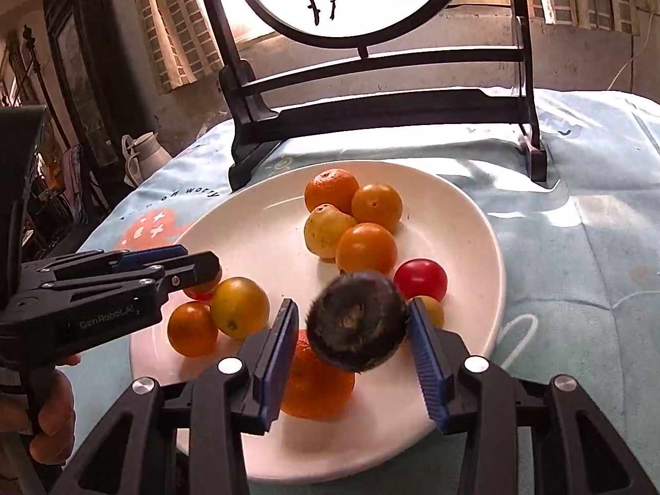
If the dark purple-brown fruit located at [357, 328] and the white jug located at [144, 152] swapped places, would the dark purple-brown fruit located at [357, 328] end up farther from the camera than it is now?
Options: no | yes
yes
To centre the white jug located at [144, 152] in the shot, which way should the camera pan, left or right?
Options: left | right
left
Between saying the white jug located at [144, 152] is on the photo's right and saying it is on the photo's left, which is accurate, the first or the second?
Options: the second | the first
the second
